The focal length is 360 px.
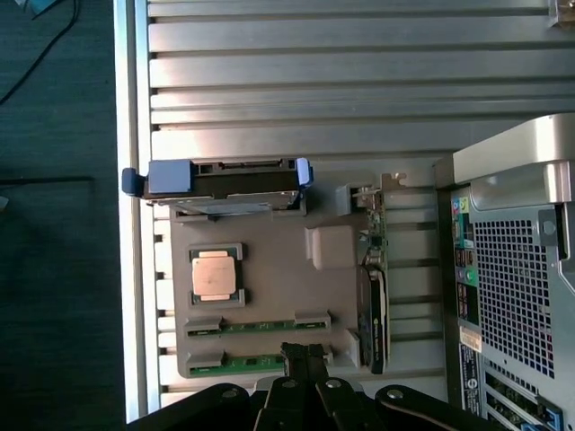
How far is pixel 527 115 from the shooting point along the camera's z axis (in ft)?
1.295

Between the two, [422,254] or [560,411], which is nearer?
[560,411]

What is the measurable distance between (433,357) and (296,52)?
367 mm

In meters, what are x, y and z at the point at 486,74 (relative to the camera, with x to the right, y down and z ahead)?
(0.226, -0.164, 0.396)

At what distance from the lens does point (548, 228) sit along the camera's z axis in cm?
23.4

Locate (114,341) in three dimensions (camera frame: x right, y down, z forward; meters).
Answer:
(-0.577, 0.409, 1.176)

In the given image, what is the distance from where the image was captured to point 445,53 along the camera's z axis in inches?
15.57

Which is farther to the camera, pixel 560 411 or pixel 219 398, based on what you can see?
pixel 560 411

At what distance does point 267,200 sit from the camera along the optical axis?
0.845ft

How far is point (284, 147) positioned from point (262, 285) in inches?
5.92

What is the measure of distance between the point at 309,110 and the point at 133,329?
0.302 m

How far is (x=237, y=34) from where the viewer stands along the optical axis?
39.0 cm

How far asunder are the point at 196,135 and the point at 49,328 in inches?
45.32

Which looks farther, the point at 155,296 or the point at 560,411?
the point at 155,296

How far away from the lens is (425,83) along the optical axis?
0.394m

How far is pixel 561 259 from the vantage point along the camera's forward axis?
0.232m

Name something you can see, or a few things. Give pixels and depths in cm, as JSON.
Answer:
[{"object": "CPU", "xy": [216, 276], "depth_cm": 35.6}, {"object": "slatted table", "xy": [297, 81], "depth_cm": 39.0}, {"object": "grey holder", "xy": [270, 269], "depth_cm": 37.2}]

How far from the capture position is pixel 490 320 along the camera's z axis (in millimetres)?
312
